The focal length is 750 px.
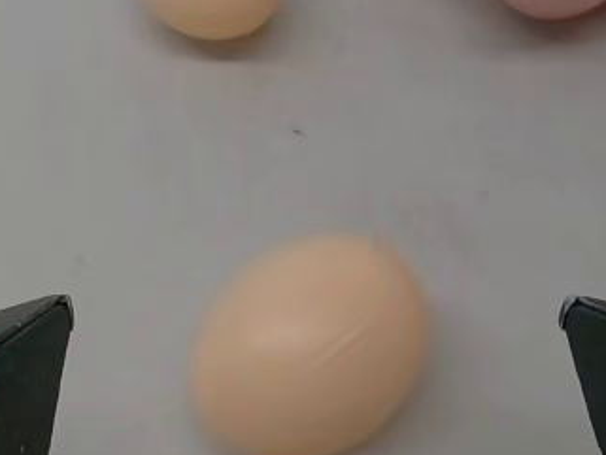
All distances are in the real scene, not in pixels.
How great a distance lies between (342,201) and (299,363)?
6.7 centimetres

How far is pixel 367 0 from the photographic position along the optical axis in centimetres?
22.6

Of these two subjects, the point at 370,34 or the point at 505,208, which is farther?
the point at 370,34

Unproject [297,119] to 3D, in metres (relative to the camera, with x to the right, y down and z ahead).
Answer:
(-0.002, -0.028, 0.199)

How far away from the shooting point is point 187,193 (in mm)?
185

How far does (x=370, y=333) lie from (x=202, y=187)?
0.074 m

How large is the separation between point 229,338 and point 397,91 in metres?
0.102

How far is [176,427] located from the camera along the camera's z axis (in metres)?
0.141

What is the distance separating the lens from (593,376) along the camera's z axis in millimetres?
97

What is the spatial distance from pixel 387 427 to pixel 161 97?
0.112 m

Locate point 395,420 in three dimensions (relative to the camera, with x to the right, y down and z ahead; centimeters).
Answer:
(1.8, 3.7, 14.3)

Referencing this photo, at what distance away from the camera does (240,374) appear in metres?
0.124

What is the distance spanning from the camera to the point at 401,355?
13.2 cm

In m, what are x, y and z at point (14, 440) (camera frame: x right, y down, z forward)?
(-0.030, 0.022, 0.074)

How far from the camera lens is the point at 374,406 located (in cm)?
13.0

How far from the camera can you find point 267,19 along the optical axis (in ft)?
0.732

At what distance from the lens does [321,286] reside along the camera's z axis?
127 millimetres

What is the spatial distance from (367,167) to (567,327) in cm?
9.1

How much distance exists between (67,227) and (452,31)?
120mm
